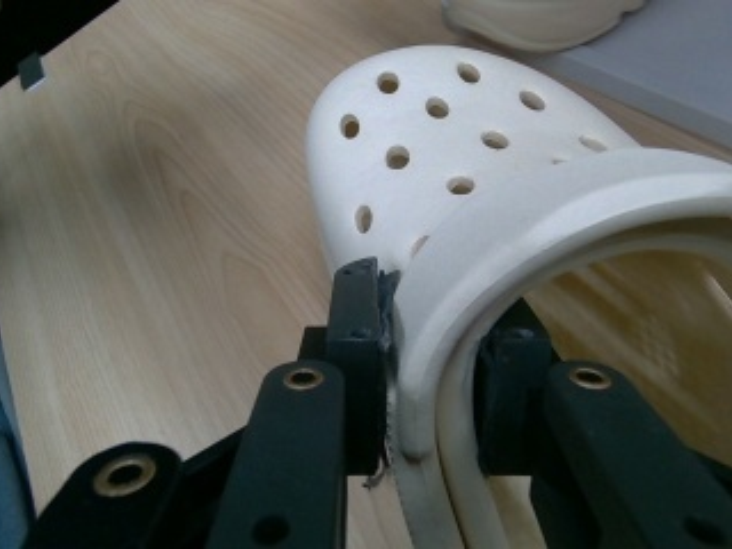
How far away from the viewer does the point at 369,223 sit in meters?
0.11

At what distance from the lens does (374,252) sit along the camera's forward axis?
100mm

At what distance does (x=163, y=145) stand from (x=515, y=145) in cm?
26.0

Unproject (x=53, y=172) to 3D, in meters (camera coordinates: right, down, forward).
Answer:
(-0.209, -0.068, 0.335)

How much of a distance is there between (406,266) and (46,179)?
0.33m

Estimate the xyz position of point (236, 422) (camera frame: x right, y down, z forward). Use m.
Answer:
(-0.052, 0.060, 0.202)

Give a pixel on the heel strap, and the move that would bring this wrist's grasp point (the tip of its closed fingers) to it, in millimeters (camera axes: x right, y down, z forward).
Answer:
(486, 284), offset (6, -5, -40)

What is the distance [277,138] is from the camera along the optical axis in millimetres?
277

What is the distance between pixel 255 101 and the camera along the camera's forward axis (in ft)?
0.98

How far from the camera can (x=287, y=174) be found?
261mm

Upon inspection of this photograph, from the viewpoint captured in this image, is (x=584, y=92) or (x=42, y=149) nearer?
(x=584, y=92)

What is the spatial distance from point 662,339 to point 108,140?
1.110 feet

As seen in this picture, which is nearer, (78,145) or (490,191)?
(490,191)

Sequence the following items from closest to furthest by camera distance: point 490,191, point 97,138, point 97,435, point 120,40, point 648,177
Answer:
point 648,177
point 490,191
point 97,435
point 97,138
point 120,40

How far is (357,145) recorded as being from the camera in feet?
0.43

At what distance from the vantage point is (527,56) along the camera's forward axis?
0.24m

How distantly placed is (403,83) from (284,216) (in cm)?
11.8

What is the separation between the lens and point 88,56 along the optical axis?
0.40 m
